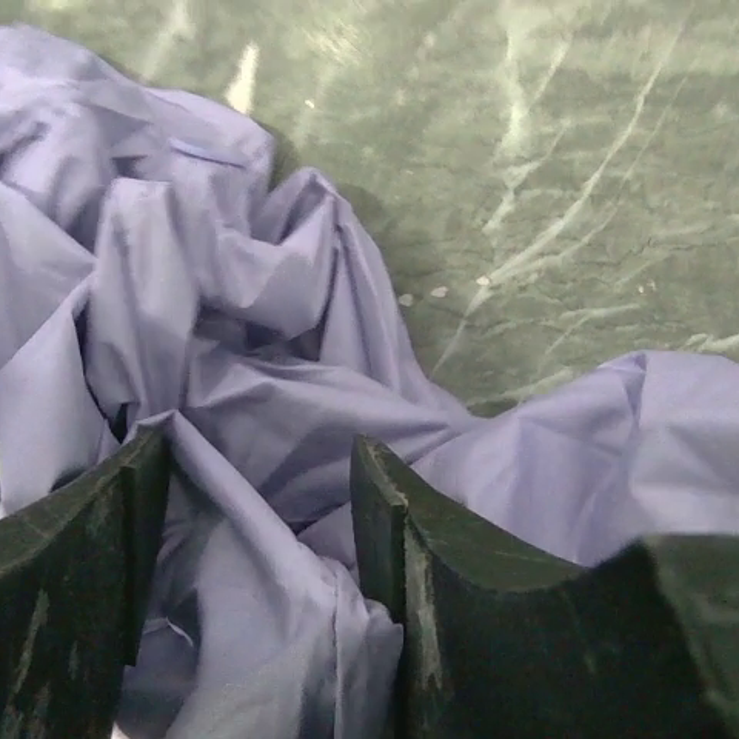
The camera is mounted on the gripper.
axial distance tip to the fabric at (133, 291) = 0.8 in
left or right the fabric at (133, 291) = left
